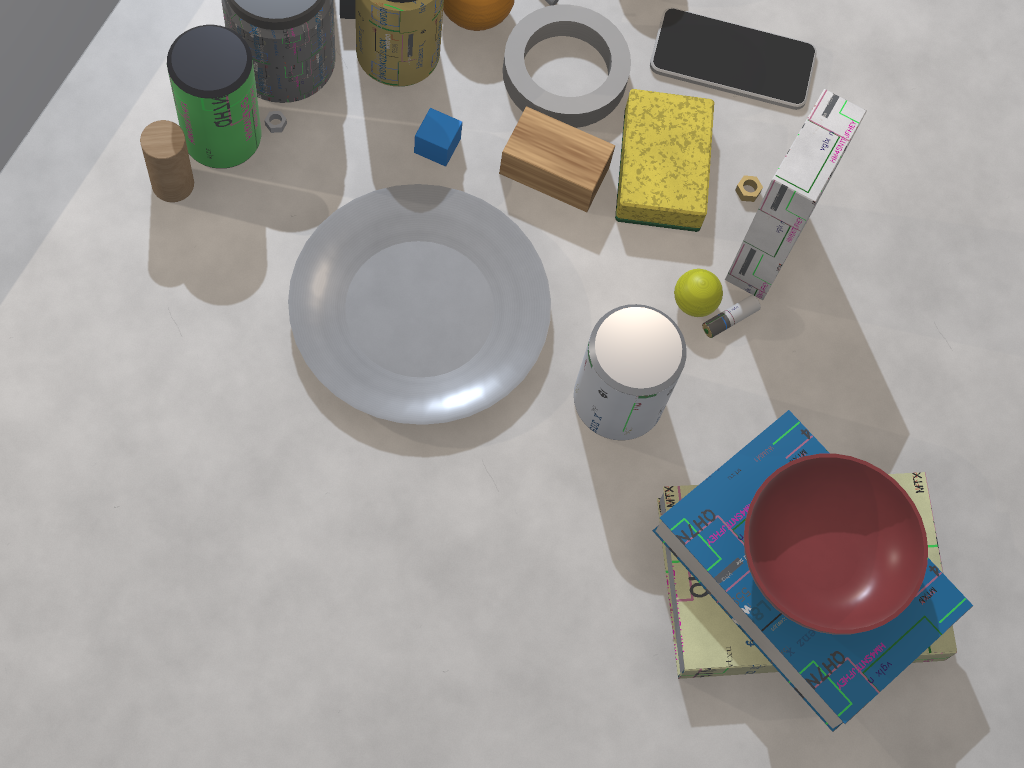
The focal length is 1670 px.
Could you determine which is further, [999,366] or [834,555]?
[999,366]

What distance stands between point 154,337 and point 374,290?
0.180 metres

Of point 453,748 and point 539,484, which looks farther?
point 539,484

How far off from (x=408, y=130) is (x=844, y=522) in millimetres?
496

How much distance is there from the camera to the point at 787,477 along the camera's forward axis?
1.239 meters

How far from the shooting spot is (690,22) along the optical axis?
1477mm

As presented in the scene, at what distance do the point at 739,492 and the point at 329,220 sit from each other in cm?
40.2

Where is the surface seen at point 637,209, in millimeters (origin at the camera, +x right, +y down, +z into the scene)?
(104, -145, 1384)

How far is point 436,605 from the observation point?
127.8cm

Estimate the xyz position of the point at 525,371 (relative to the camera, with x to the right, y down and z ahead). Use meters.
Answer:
(0.011, -0.010, 1.334)

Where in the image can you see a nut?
(750,182)

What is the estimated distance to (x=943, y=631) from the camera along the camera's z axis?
1.234 m

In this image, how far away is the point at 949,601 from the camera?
124.3cm

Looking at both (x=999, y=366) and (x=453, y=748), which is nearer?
(x=453, y=748)

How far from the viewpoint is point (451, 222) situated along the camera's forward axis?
1385mm

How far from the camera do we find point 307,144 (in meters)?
1.413

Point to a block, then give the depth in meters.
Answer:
(556, 159), 1.381 meters

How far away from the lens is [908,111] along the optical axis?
147.1cm

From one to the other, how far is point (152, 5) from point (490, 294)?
39.7 centimetres
